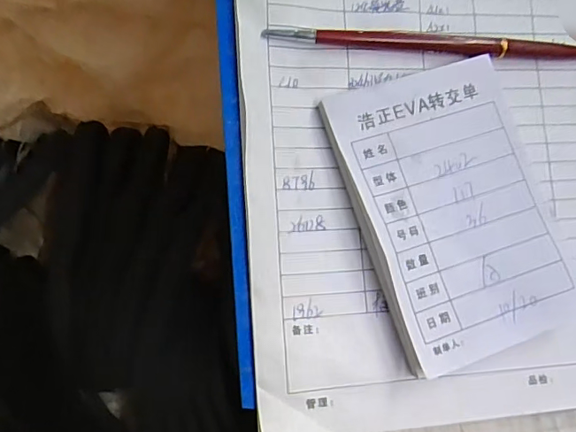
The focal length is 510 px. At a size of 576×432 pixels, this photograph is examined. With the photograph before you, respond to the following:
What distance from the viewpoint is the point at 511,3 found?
25.1cm

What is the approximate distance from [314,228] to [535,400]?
125 millimetres

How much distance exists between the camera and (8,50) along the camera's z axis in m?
0.41

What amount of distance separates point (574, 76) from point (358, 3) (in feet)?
0.37

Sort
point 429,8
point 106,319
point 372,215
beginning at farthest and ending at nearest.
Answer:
point 106,319, point 429,8, point 372,215

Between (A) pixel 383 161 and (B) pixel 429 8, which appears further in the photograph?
(B) pixel 429 8

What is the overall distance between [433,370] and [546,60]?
162 millimetres

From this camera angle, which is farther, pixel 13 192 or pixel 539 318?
pixel 13 192

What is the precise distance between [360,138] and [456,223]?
0.06m

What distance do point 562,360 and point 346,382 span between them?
0.10 meters

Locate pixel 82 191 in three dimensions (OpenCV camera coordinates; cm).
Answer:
(-20.3, -2.4, 50.5)

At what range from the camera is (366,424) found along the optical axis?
0.21 m

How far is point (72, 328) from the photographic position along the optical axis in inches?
18.46

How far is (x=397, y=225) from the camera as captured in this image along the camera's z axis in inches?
8.44

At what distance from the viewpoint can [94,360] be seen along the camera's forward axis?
0.47 metres

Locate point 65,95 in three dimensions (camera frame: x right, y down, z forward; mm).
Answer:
(-204, -111, 471)

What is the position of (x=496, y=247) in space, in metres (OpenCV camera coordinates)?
(0.092, 0.014, 0.221)

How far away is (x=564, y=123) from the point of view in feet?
0.81

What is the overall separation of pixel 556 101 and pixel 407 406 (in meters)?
0.16

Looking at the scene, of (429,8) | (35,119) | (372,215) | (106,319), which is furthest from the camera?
(35,119)

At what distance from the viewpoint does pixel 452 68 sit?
0.24 m

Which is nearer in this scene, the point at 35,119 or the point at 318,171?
the point at 318,171

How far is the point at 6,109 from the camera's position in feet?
1.44
